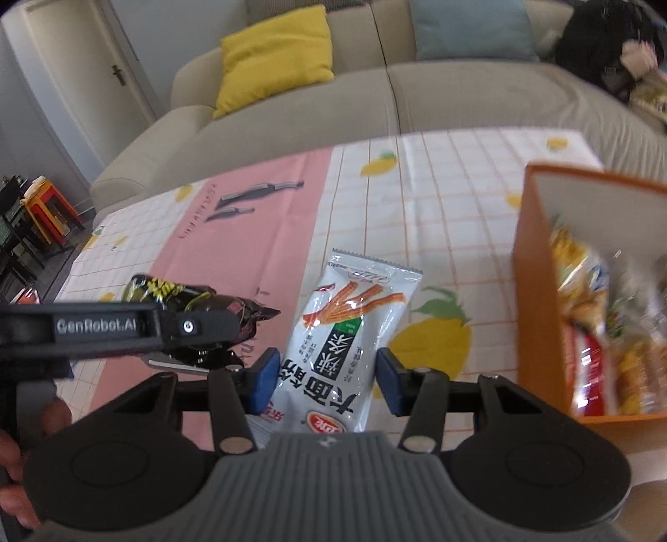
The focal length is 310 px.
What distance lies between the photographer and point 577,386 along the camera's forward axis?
6.84 inches

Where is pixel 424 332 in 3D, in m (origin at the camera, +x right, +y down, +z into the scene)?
(0.085, 0.046, 0.273)

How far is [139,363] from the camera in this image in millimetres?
340

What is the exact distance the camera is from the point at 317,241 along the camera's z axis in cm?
39.2

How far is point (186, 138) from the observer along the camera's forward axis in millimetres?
973

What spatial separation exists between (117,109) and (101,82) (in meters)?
0.345

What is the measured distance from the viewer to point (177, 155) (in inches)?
32.74

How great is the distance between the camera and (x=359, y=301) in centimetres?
14.8

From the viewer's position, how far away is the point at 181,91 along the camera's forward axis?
3.682 ft

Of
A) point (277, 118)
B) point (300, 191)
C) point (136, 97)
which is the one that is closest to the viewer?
point (300, 191)

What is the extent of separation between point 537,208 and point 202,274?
0.406 metres

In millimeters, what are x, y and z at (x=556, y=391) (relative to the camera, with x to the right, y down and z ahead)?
(124, 61, 130)

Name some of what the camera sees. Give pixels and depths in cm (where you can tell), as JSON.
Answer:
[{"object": "yellow cushion", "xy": [274, 58], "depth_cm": 84.9}, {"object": "long beige sofa", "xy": [375, 104], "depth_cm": 66.0}, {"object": "white door", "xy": [83, 71]}]

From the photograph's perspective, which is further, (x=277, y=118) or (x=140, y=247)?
(x=277, y=118)

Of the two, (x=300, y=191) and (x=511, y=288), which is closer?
(x=511, y=288)

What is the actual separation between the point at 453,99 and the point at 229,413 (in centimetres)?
73.4

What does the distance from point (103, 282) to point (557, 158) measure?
2.804 ft

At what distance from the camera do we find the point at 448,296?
0.288 metres
